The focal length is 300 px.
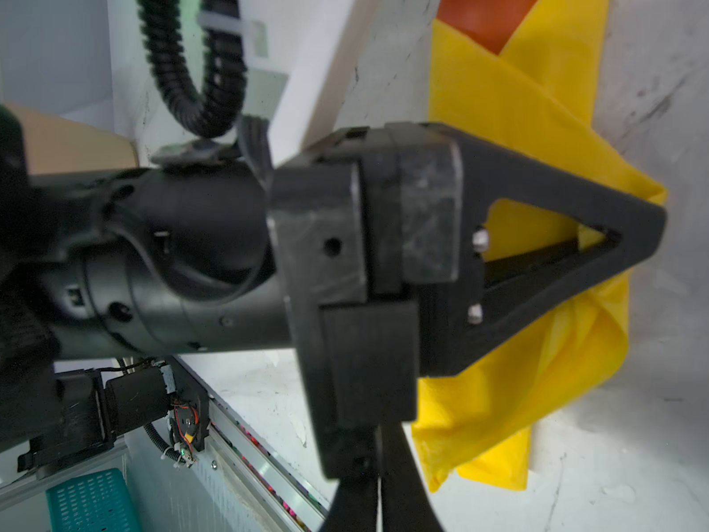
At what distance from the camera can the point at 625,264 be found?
0.274 ft

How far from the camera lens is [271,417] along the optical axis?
26.2cm

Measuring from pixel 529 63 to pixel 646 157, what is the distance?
0.161ft

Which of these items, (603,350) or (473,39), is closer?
(603,350)

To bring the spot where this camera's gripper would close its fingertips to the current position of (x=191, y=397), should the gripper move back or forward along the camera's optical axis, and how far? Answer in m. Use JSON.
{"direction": "forward", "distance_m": 0.270}

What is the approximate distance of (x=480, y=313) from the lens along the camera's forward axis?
0.083 metres

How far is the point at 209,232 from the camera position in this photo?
0.074m

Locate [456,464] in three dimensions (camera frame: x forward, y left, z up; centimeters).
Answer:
(11.9, -4.1, -7.5)

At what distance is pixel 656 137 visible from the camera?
3.45 inches

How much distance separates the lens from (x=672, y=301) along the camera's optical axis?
89 millimetres

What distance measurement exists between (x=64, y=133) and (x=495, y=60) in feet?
1.691

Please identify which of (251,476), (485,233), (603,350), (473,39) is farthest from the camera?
(251,476)

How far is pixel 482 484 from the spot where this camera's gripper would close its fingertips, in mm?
86

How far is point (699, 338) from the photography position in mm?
86

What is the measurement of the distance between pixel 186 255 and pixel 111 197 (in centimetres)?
2.3

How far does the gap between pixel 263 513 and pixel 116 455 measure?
0.592m

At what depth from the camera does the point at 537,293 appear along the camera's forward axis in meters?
0.085

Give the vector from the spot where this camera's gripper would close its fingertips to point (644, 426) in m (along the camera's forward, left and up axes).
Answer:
(0.002, -0.095, -0.004)

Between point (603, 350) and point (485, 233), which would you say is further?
point (603, 350)

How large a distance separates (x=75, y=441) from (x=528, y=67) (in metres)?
0.441

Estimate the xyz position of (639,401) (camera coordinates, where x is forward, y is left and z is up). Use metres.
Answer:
(0.098, -0.099, -0.044)

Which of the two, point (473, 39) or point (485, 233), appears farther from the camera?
point (473, 39)

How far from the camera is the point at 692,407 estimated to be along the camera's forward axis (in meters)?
0.089

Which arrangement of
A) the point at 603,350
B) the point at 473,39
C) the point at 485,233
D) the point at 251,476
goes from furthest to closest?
the point at 251,476
the point at 473,39
the point at 603,350
the point at 485,233

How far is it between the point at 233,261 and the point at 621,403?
13.6 centimetres

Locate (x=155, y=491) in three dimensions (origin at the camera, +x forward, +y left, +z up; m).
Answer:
(0.532, 0.329, -0.352)

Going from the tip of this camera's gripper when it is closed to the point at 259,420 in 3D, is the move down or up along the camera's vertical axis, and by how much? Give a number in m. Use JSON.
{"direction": "down", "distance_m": 0.081}
